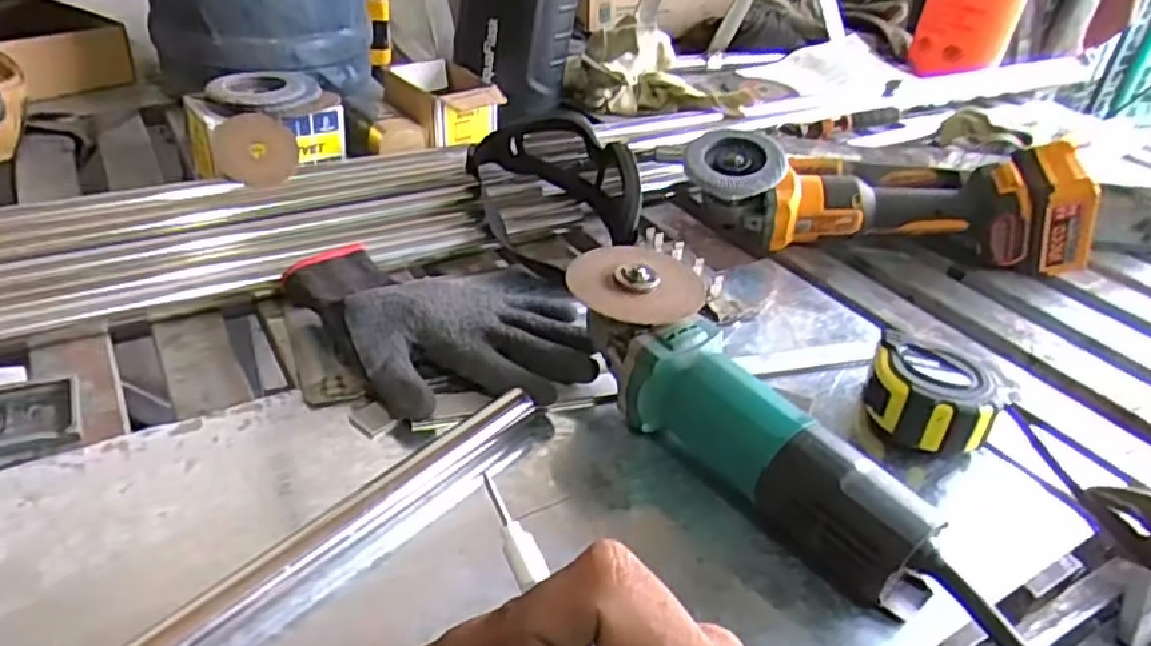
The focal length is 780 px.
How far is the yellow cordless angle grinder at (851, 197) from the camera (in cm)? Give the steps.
Opposite edges: (696, 189), (1100, 202)
Real size: about 38.8 cm
Size in pixels = sqrt((1100 - 696)^2 + (202 - 189)^2) = 404 px
Distance from the camera = focal length * real size / size in pixels = 780 * 38.8 / 404 = 74.9 cm
